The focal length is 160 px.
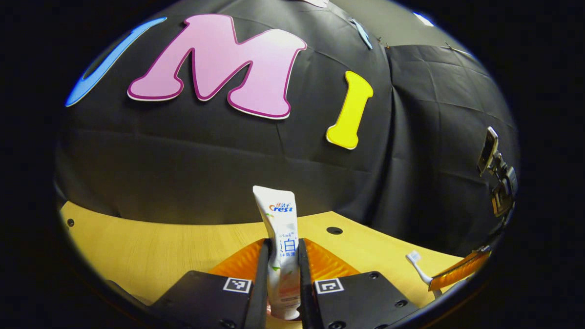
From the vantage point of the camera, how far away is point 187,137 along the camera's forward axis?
23.6cm

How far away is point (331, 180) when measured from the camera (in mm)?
475

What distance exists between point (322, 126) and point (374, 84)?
391 mm

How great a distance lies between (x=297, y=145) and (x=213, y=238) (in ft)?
1.05

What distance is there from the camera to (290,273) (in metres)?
0.09

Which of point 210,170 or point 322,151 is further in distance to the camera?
point 322,151

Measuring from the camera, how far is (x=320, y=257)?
9.7 cm

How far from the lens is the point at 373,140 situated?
55.2 centimetres

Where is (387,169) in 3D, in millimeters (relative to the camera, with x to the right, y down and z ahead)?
(429, 18, 611)

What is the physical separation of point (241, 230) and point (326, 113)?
0.41m

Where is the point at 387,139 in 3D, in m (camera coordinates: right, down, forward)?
(0.446, -0.139, 0.632)

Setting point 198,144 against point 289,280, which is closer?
point 289,280

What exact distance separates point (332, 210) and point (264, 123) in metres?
0.42

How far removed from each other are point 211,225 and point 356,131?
53.0 centimetres

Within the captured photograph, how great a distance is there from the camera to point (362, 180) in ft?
1.89

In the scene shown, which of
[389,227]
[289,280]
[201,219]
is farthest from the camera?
[389,227]

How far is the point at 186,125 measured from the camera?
22.8cm

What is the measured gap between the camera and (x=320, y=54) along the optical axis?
33.3 cm

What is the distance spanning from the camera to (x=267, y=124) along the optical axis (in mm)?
316

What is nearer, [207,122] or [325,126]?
[207,122]

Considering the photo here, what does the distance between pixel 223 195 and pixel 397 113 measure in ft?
2.61

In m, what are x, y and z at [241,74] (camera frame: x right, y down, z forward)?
(-0.099, -0.206, 0.253)

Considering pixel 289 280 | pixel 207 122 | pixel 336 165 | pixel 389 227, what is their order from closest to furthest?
pixel 289 280 → pixel 207 122 → pixel 336 165 → pixel 389 227
